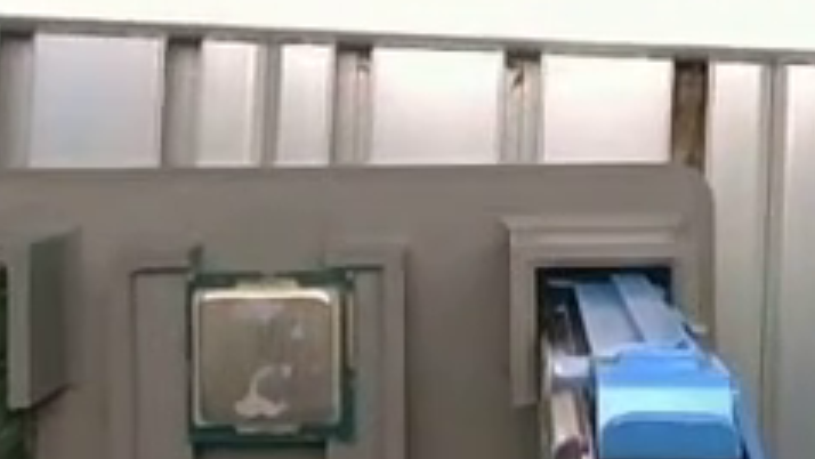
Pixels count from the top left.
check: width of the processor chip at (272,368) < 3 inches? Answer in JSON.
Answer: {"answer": true}
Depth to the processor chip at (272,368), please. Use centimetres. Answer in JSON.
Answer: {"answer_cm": 29.6}
